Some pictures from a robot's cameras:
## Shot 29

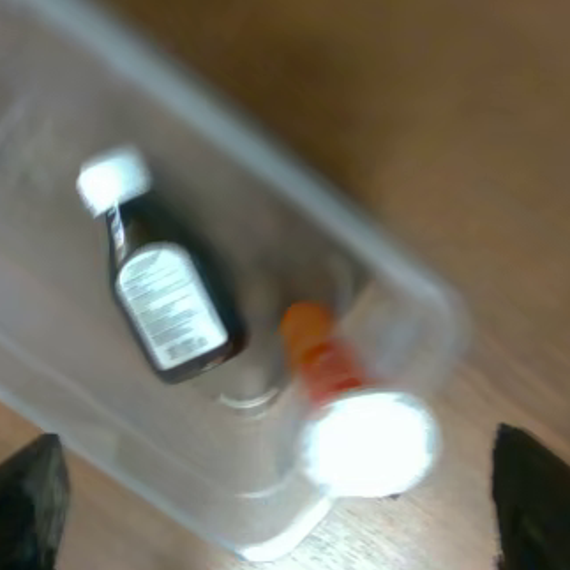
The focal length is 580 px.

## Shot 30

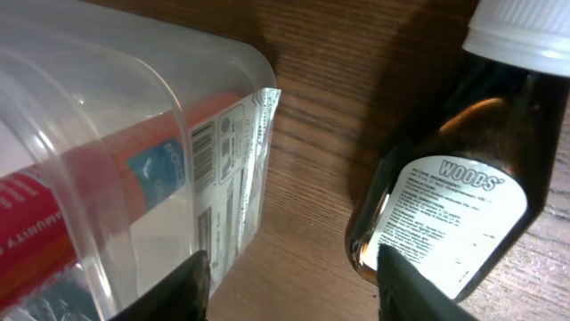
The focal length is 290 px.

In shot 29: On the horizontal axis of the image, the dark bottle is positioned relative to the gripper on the left.
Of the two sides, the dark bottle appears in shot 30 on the right.
